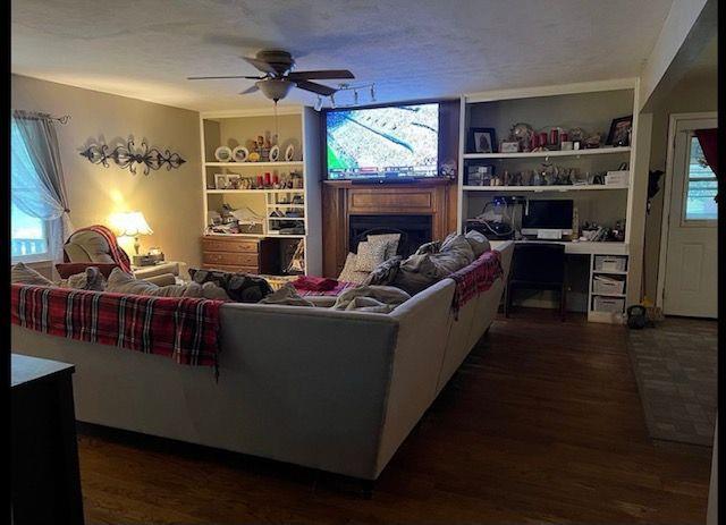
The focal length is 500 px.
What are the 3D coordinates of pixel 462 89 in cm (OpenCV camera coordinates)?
(103, -181, 520)

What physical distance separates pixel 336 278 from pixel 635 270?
11.5ft

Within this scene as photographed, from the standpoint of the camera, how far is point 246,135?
691 cm

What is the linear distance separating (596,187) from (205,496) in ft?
15.0

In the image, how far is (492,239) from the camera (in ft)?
18.0

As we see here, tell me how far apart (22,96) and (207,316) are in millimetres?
3718

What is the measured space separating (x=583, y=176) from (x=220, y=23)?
4.01 m

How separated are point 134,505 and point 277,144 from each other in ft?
17.2

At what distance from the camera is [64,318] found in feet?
7.69

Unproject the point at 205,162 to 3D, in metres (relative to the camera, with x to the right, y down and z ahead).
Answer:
(-2.09, -1.33, 6.66)

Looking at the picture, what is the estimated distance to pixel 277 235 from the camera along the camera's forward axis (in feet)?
21.2

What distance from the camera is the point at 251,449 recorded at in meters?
2.21

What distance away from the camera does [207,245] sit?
661 centimetres

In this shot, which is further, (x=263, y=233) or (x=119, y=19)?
(x=263, y=233)

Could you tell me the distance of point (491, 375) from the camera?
138 inches

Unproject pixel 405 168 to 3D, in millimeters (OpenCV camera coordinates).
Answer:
(508, -1125, 5977)

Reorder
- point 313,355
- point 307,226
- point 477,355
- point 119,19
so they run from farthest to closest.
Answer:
point 307,226, point 477,355, point 119,19, point 313,355

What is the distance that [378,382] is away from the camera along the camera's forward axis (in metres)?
1.87

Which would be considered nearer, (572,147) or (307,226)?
(572,147)

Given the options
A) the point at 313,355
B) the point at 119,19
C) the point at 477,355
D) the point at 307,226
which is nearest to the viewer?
the point at 313,355

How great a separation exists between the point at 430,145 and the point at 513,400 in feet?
11.7

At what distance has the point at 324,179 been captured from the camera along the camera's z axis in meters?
6.52
